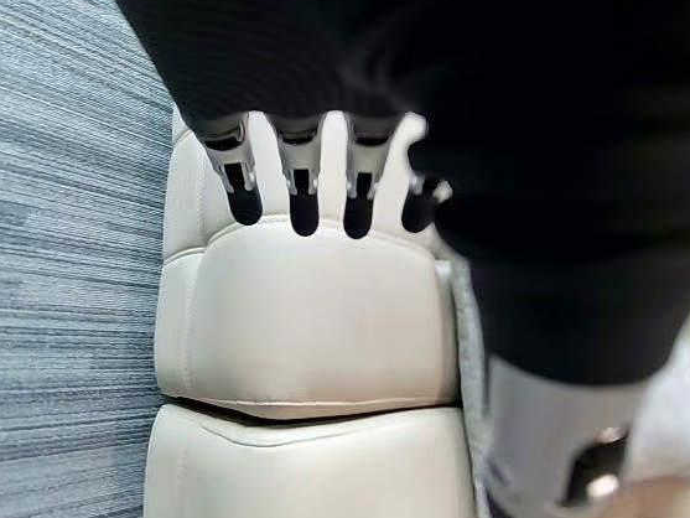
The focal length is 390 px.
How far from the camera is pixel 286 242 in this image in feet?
1.316

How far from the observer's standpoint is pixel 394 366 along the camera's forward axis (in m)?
0.418

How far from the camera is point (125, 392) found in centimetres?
58.2

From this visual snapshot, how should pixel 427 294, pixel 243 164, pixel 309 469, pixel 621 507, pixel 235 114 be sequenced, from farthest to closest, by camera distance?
pixel 621 507 → pixel 427 294 → pixel 309 469 → pixel 243 164 → pixel 235 114

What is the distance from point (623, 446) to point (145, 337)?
2.156ft

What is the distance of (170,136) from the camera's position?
0.684 meters

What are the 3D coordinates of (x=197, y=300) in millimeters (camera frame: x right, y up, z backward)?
(-183, -53, -493)

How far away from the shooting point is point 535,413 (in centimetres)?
6.6

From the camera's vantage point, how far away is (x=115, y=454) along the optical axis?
56.1cm

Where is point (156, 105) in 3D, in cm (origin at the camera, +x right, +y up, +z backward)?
(-30.6, 24.8, -67.9)

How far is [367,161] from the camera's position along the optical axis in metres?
0.137

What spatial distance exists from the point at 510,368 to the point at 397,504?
1.300 feet

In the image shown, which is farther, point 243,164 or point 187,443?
point 187,443

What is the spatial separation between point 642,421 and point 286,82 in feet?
2.350

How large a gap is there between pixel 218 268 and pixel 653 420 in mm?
666

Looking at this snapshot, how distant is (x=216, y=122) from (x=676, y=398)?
0.767 meters

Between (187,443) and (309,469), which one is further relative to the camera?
(187,443)

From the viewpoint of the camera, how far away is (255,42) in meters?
0.069

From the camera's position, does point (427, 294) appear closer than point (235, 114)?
No

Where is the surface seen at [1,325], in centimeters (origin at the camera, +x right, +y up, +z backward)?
(-43.4, -8.5, -51.0)

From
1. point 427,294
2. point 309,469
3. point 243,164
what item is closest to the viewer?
point 243,164

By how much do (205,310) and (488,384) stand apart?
44.8 centimetres

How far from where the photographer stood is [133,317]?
60.5cm
